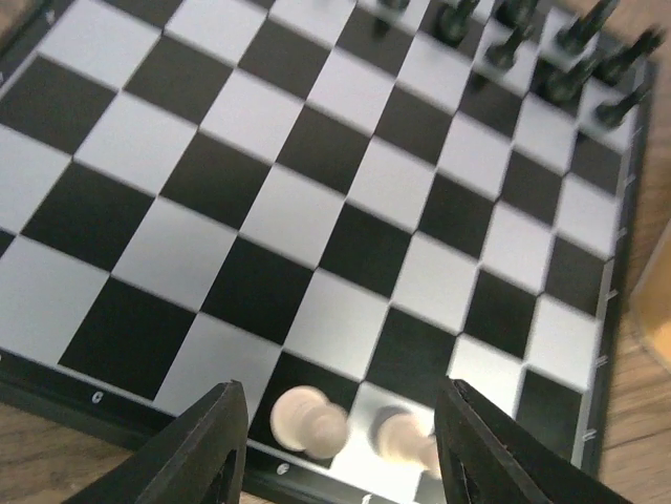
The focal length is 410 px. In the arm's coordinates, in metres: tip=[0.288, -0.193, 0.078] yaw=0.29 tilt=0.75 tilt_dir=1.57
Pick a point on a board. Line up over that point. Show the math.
Board: at (268, 194)
Spot straight below the gripper: (314, 398)
Offset right in the image ≈ -0.015 m
Offset up in the image ≈ 0.073 m
Image right, in the arm's axes = (cos(yaw), sin(yaw)) = (cos(0.29), sin(0.29)) = (0.958, 0.286)
Image up, in the arm's axes = (-sin(yaw), cos(yaw)) = (-0.286, 0.958)
Move = offset right * image right + offset up * image up = -0.015 * (0.958, 0.286) + 0.073 * (-0.286, 0.958) = (-0.035, 0.066) m
Goal = tip + move = (0.288, -0.193) + (-0.035, 0.066) = (0.253, -0.127) m
Length of the move = sqrt((-0.035)^2 + 0.066^2) = 0.075 m
Lined up before moving (within 0.02 m)? 0.075 >= 0.02, so no
